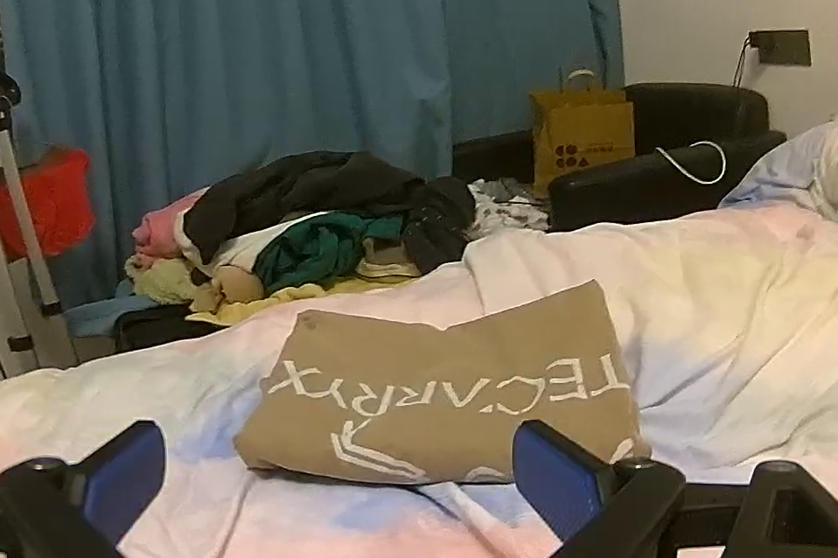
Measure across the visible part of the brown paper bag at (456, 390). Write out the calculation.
True span: about 26.5 cm
Edges: (252, 412), (625, 373)
Span in pixels = sqrt((625 - 252)^2 + (412 - 373)^2) = 375 px
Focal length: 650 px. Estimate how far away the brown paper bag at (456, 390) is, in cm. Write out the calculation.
Depth = focal length * true span / span in pixels = 650 * 26.5 / 375 = 45.9 cm
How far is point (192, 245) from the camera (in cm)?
131.1
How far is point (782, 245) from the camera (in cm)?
62.2
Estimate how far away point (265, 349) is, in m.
0.626
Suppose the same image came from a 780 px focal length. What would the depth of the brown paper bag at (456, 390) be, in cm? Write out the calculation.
Depth = focal length * true span / span in pixels = 780 * 26.5 / 375 = 55.1 cm
